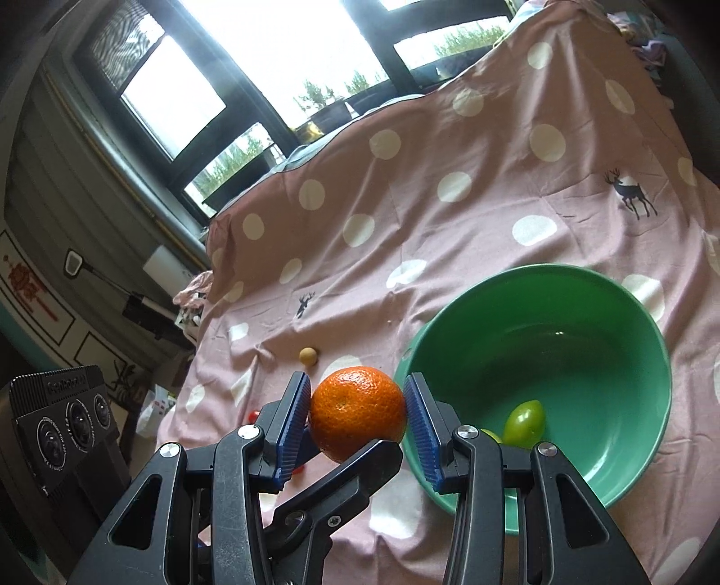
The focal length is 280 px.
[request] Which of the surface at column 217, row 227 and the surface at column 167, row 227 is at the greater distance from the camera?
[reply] The surface at column 167, row 227
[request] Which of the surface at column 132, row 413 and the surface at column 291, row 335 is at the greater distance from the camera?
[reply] The surface at column 132, row 413
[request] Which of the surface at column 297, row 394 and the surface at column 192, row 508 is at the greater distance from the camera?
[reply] The surface at column 297, row 394
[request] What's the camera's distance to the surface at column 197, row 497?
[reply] 61 millimeters
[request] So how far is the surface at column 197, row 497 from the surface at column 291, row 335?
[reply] 360 millimeters
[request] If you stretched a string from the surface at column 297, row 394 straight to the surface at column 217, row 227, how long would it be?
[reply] 728 millimeters
